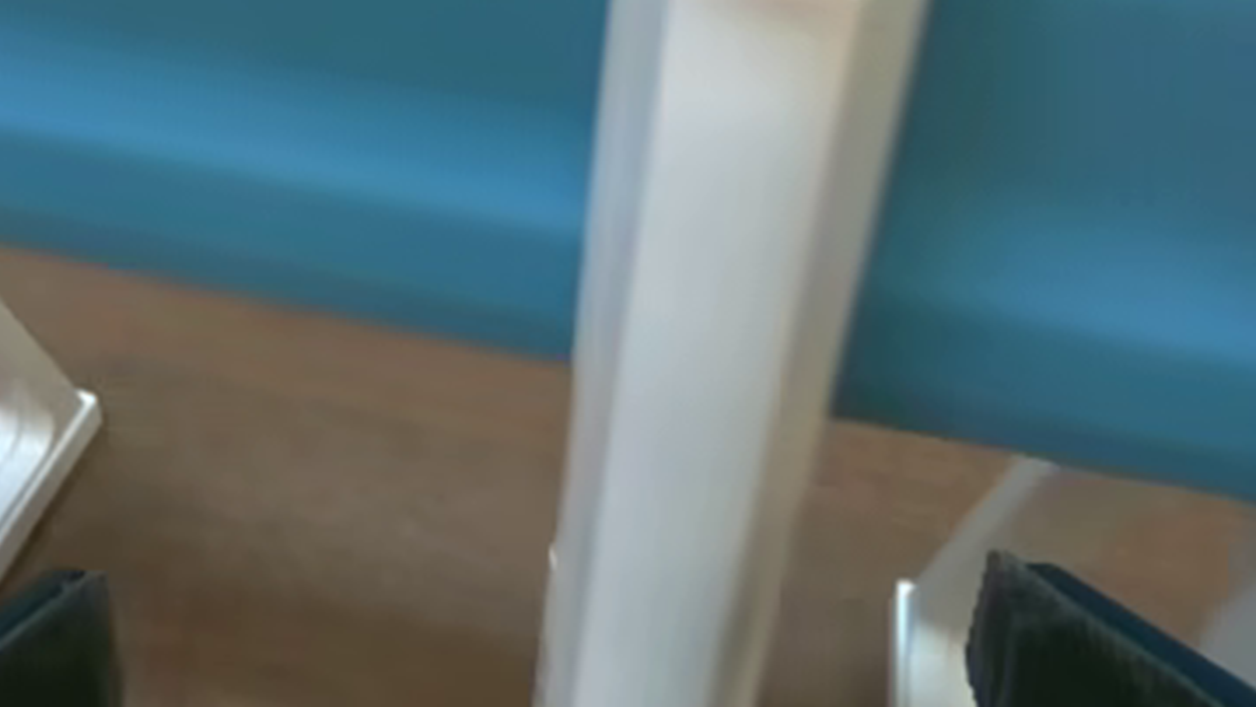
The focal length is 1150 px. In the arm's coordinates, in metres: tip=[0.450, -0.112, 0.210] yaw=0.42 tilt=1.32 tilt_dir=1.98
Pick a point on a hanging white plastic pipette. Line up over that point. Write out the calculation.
Hanging white plastic pipette: at (750, 222)
Going straight down, the gripper lands: below the picture
Error right in the picture ≈ 0.016 m
Error up in the picture ≈ 0.027 m
Picture right, in the arm's axes = (cos(yaw), sin(yaw)) = (cos(0.42), sin(0.42)) = (0.913, 0.408)
Picture up, in the arm's axes = (-sin(yaw), cos(yaw)) = (-0.408, 0.913)
Move = error right · picture right + error up · picture up = 0.016 · (0.913, 0.408) + 0.027 · (-0.408, 0.913) = (0.004, 0.031) m
Goal = tip + move = (0.450, -0.112) + (0.004, 0.031) = (0.454, -0.081) m
Distance to move = √(0.004² + 0.031²) = 0.031 m
Lined up already (within 0.02 m)? 0.031 ≥ 0.02, so no
